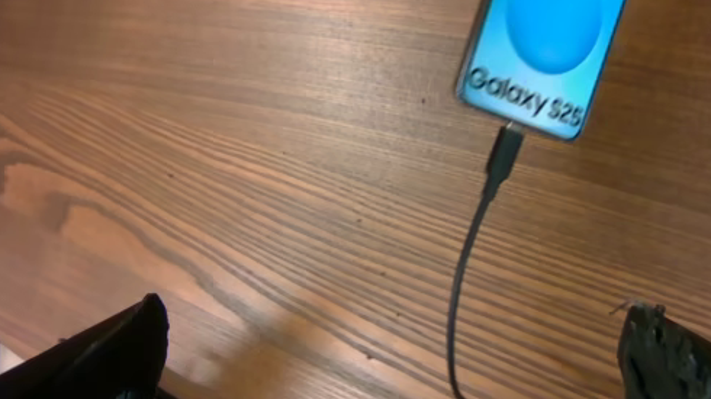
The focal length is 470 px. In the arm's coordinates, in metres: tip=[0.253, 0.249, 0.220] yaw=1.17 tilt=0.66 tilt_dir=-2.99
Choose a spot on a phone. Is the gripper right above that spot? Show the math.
Phone: pixel (552, 5)
Where the gripper would land: (528, 249)
Offset right in the picture ≈ 0.026 m
Offset up in the picture ≈ 0.116 m
Picture right, in the arm's axes = (cos(yaw), sin(yaw)) = (cos(1.17), sin(1.17)) = (0.390, 0.921)
Picture up, in the arm's axes = (-sin(yaw), cos(yaw)) = (-0.921, 0.390)
Move = offset right × picture right + offset up × picture up = 0.026 × (0.390, 0.921) + 0.116 × (-0.921, 0.390) = (-0.097, 0.069) m
Target = tip + move = (0.253, 0.249) + (-0.097, 0.069) = (0.156, 0.318) m
Length of the move = √((-0.097)² + 0.069²) = 0.119 m
Lined up (within 0.02 m)? 0.119 ≥ 0.02, so no
